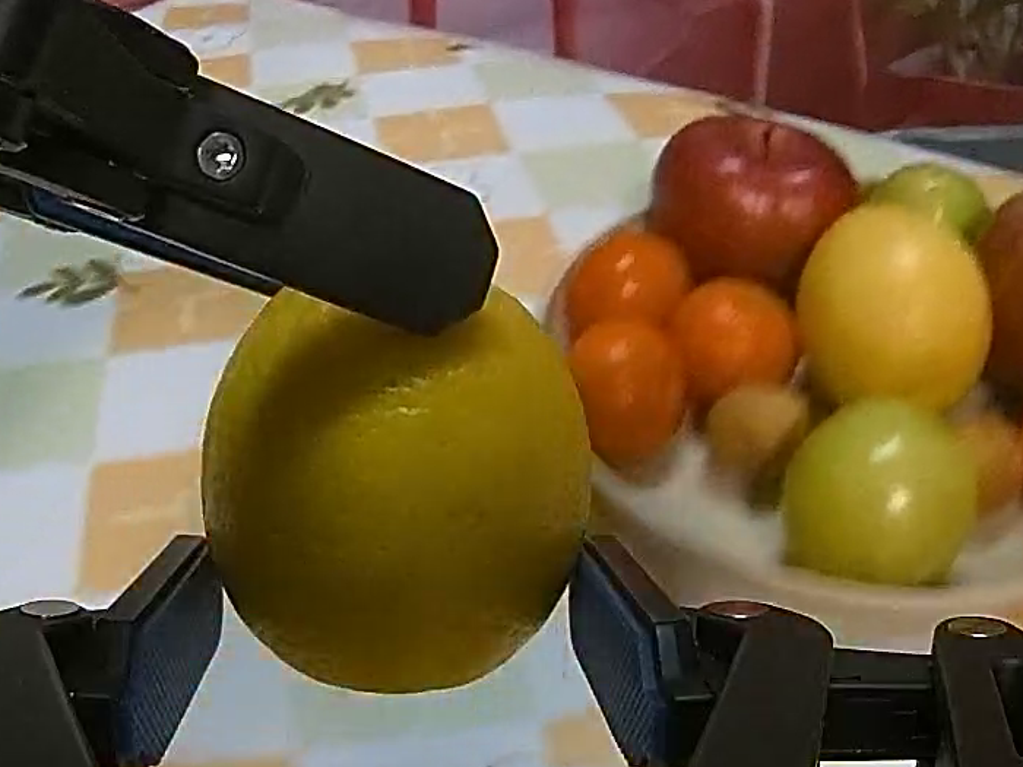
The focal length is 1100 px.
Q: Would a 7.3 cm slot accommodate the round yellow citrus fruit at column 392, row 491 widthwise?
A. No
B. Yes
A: B
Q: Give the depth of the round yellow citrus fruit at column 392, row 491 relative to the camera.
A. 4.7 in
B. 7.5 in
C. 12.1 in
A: A
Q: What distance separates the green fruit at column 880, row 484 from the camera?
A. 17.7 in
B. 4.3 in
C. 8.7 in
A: C
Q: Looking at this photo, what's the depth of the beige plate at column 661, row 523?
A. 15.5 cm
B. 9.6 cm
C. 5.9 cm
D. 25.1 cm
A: D
